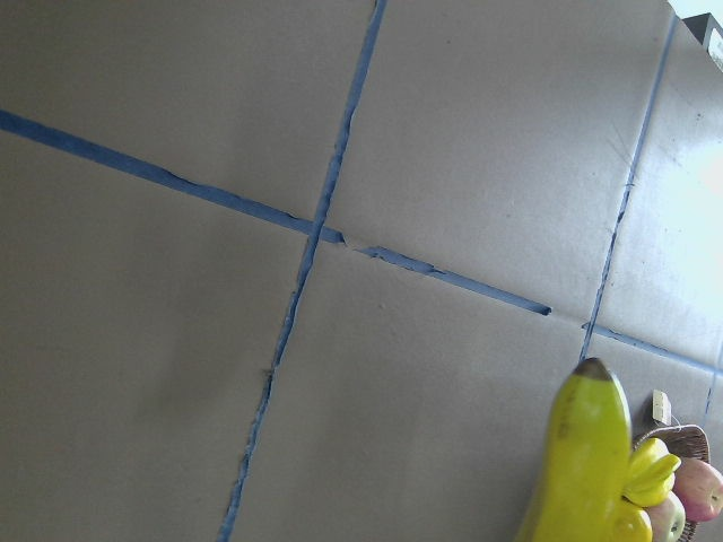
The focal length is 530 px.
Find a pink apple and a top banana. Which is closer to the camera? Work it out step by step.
Pink apple: at (698, 482), depth ≈ 70.9 cm
Top banana: at (581, 482), depth ≈ 29.3 cm
Comparison: 29.3 < 70.9
Closer to the camera: top banana
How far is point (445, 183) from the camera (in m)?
0.459
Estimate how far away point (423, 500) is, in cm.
49.5
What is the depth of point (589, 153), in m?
0.575
